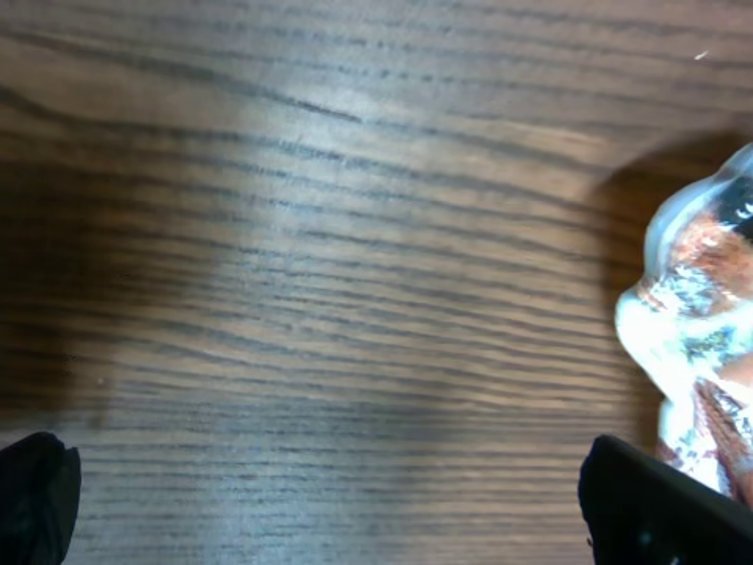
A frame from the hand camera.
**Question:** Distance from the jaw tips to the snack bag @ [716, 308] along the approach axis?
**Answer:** 3.8 centimeters

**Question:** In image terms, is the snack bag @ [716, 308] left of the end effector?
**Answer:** nope

